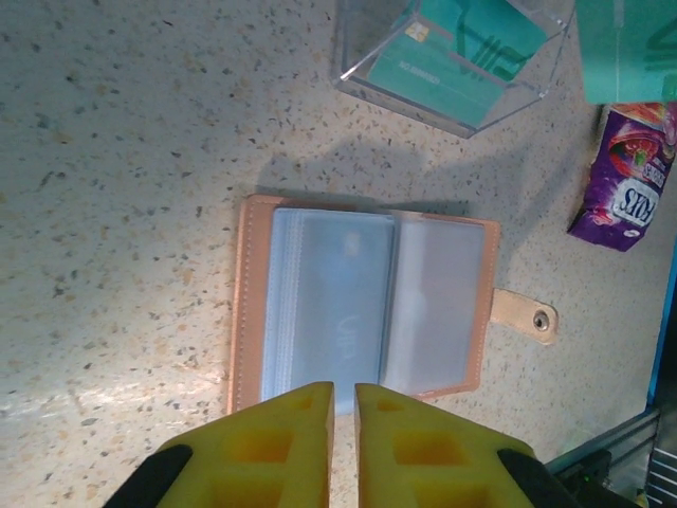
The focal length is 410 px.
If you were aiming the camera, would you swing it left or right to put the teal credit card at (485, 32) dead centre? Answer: right
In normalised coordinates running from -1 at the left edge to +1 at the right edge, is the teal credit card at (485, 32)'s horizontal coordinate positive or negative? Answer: positive
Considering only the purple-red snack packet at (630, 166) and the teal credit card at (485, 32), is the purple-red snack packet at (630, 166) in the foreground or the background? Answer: the background
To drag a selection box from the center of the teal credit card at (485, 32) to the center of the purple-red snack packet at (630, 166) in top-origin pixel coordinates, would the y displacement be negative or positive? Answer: positive
